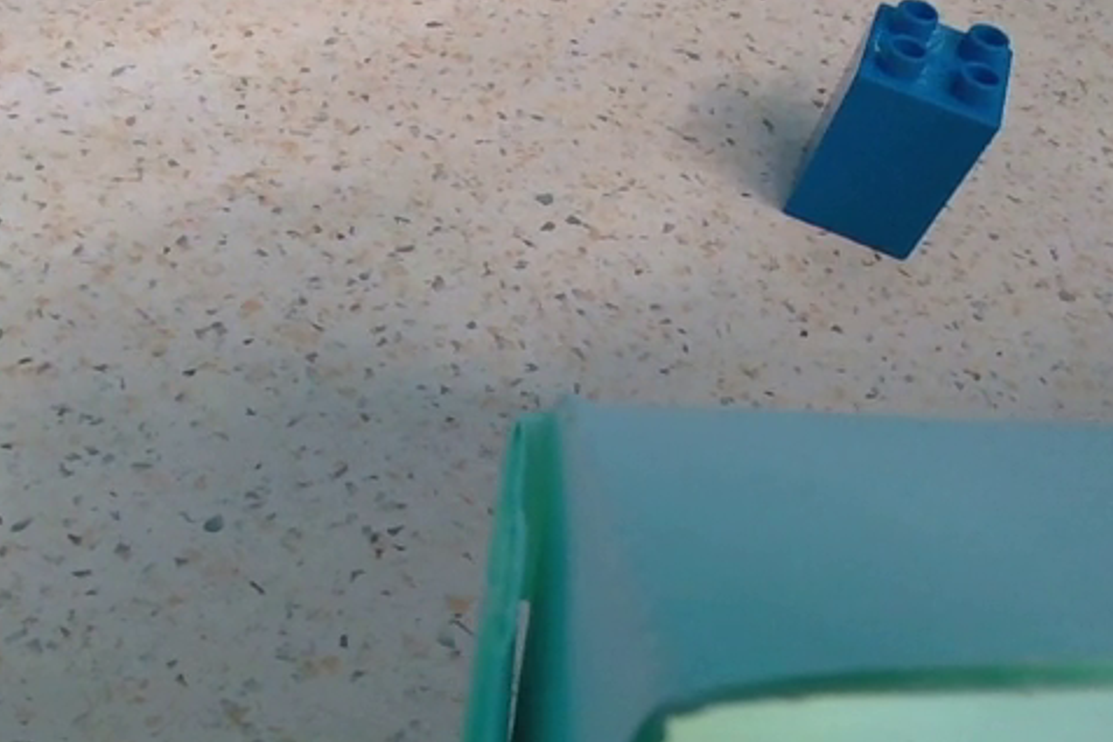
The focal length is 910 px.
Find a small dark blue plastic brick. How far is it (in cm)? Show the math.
Position in the image: (901, 124)
Opposite edges: (843, 96), (977, 162)
Size in pixels = sqrt((977 - 843)^2 + (162 - 96)^2) = 149 px
Real size ≈ 3.2 cm
Depth = focal length * real size / size in pixels = 910 * 3.2 / 149 = 19.5 cm
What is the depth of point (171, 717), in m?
0.14
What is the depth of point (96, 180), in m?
0.20
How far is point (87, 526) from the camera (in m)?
0.15
